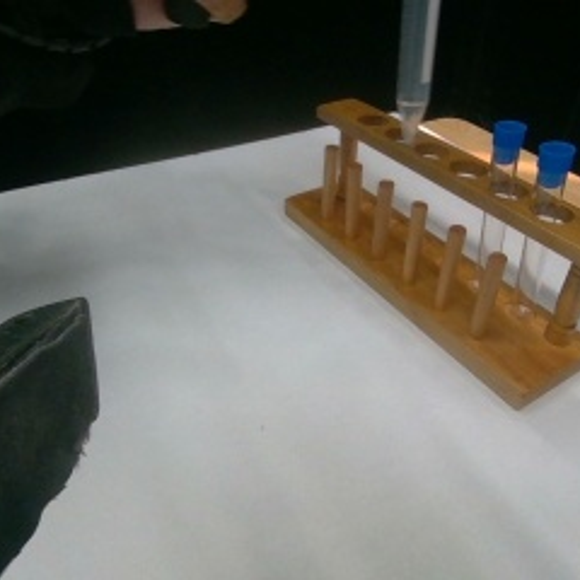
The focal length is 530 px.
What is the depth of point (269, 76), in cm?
120.9
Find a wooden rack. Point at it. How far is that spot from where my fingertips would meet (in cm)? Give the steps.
Where the fingertips would meet: pixel (337, 319), depth: about 11.2 cm
Wooden rack: pixel (523, 354), depth: about 29.6 cm
Ahead = object depth - fingertip depth = 29.6 - 11.2 = 18.4 cm
Right of the fingertips: about 11.9 cm
Down from the fingertips: about 3.0 cm
Distance = sqrt(ahead^2 + right^2 + down^2) = sqrt(18.4^2 + 11.9^2 + 3.0^2) = 22.1 cm
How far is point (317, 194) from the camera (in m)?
0.437
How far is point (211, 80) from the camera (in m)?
1.136
